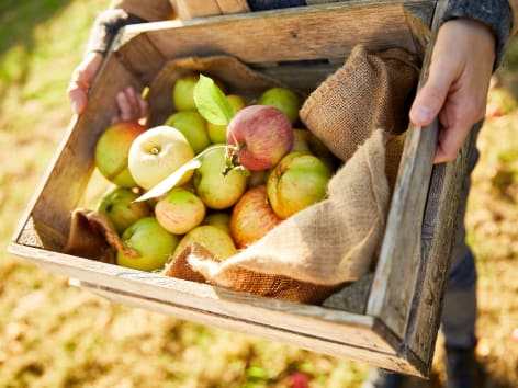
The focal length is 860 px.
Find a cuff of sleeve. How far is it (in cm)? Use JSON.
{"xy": [109, 29], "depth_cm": 110.3}
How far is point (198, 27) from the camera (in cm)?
102.5
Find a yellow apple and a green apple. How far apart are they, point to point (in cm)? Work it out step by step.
Yellow apple: at (159, 156), depth ≈ 98.3 cm
Green apple: at (116, 152), depth ≈ 105.1 cm
Difference across the image ≈ 6.0 cm
Depth difference = 105.1 - 98.3 = 6.8 cm
Distance = √(difference across the image² + depth difference²) = √(6.0² + 6.8²) = 9.1 cm
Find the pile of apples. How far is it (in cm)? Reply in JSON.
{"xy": [218, 179], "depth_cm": 96.8}
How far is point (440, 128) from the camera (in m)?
0.832
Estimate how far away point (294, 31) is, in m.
0.972
